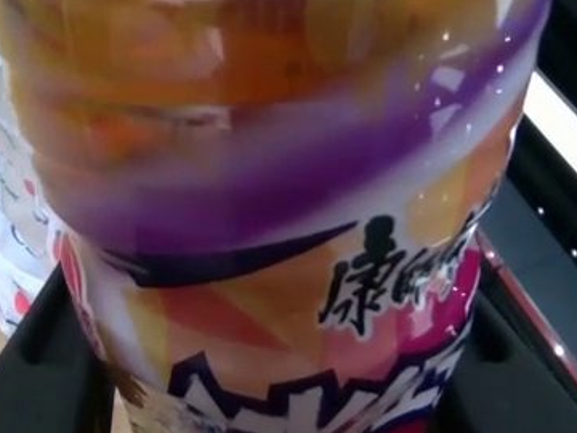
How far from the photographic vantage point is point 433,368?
3.04 inches

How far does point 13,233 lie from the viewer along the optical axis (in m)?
0.25

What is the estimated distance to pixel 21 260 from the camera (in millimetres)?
235

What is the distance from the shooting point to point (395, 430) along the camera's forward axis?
0.264 feet

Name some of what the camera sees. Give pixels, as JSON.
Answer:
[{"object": "bottle", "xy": [276, 178]}]
